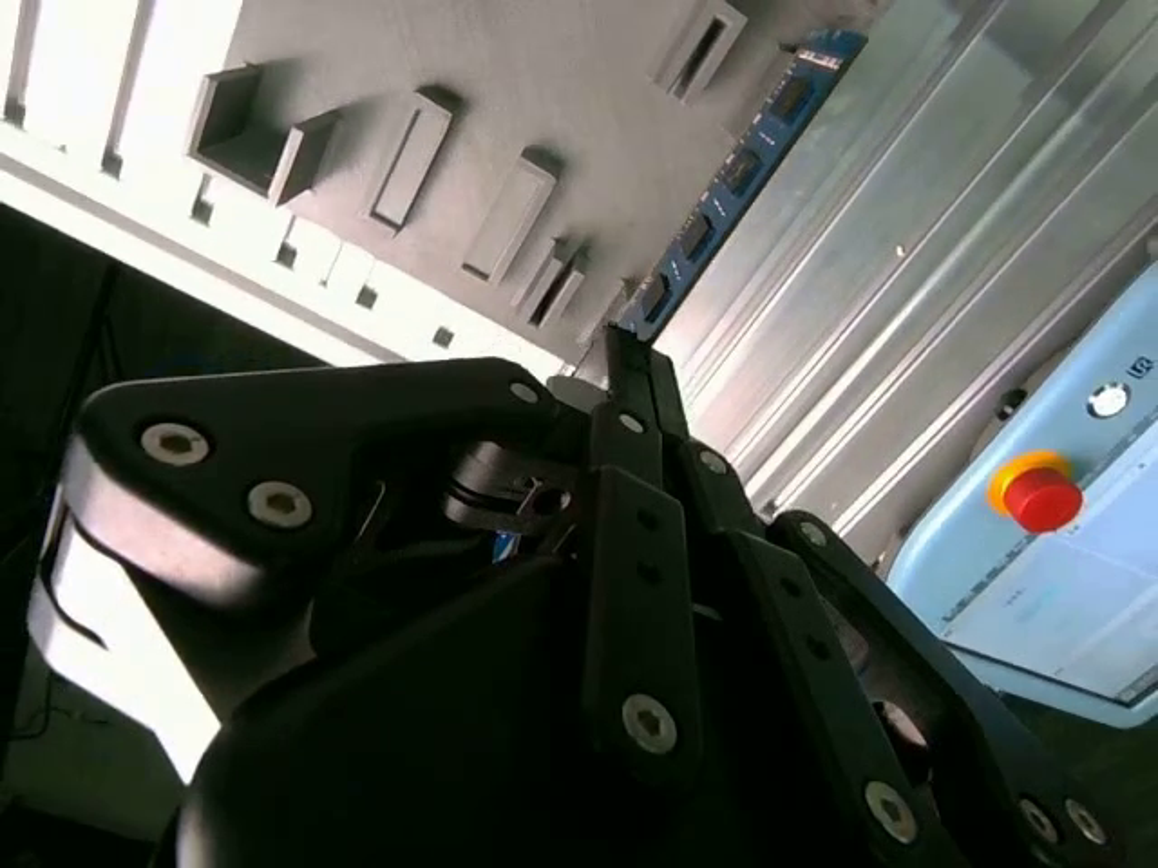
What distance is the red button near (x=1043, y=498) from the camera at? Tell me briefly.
The distance from the camera to the red button near (x=1043, y=498) is 12.3 inches.

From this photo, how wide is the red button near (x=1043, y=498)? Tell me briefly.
The real-world width of the red button near (x=1043, y=498) is close to 1.1 inches.

